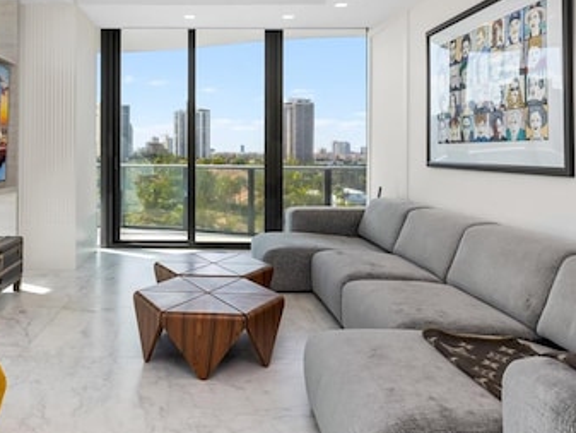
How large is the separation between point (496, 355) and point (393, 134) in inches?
144

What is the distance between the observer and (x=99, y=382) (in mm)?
2610

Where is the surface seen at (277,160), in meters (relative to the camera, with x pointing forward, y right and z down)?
(6.40, -0.16, -0.73)

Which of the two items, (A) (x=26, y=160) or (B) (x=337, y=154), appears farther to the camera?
(B) (x=337, y=154)

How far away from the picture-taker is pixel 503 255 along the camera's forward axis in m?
3.07

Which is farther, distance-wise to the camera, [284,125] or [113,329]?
[284,125]

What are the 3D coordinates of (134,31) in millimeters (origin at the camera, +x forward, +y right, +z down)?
(5919, -1924, -2324)

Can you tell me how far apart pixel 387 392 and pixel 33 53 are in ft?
15.2

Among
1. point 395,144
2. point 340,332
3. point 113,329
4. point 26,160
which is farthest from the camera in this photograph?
point 395,144

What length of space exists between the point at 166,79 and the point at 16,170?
2.24m

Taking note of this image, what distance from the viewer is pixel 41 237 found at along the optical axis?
4871mm

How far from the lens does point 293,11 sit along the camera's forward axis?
5.18 m

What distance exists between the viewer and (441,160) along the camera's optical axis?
4537mm

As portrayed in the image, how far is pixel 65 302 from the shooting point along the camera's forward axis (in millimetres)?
3910

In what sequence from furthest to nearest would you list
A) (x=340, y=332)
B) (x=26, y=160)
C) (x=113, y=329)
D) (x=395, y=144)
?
1. (x=395, y=144)
2. (x=26, y=160)
3. (x=113, y=329)
4. (x=340, y=332)

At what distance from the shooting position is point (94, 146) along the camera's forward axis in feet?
18.3

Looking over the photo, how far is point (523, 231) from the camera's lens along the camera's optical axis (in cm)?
322

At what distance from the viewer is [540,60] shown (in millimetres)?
3211

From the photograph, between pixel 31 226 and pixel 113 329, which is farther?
pixel 31 226

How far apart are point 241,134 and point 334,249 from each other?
2443 millimetres

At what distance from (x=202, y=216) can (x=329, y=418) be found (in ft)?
15.2

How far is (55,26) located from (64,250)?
230cm

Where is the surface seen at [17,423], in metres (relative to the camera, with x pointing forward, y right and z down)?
(2.16, -1.20, 0.92)
